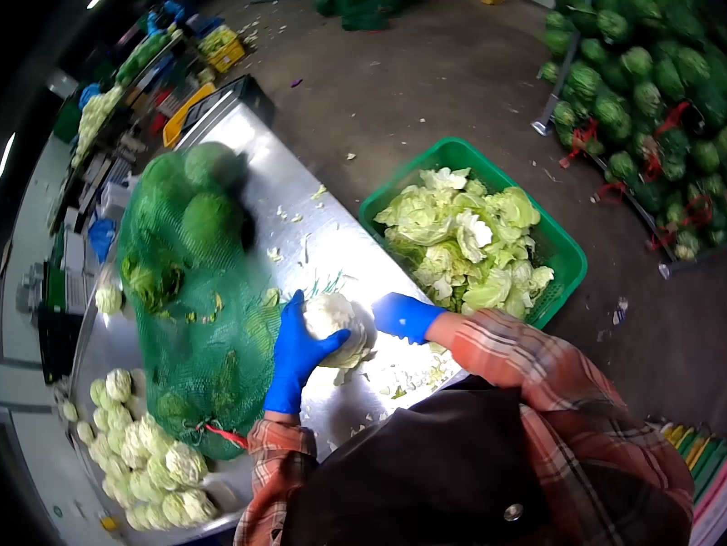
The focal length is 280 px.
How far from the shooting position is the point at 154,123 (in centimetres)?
206.7

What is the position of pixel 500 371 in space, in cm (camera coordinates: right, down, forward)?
(15.6, 11.5, 28.1)

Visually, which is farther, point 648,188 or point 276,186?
point 648,188

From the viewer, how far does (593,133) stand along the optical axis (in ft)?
2.593

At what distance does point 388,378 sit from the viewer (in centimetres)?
48.2

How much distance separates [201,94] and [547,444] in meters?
2.577

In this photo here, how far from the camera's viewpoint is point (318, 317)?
0.415m

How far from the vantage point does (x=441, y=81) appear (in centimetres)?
137.9

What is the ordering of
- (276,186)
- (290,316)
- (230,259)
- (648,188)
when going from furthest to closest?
(648,188) > (276,186) > (230,259) > (290,316)

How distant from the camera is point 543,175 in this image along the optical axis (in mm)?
1194

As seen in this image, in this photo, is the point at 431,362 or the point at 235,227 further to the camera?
the point at 235,227

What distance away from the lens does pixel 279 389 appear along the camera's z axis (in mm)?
353

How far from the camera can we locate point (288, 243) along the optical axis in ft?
1.926

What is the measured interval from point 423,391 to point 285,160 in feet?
1.977

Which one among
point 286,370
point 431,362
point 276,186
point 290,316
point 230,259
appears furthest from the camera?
point 276,186

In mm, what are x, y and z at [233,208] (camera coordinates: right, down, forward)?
(-302, -147, 585)

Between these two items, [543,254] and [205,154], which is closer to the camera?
[205,154]

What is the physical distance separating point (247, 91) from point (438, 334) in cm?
179.4

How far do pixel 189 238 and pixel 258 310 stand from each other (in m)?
0.204

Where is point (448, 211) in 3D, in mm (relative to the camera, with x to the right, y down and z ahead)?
(231, -168, 727)

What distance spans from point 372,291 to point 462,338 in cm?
24.0

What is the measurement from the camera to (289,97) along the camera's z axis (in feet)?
5.486

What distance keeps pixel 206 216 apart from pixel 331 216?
0.876 feet
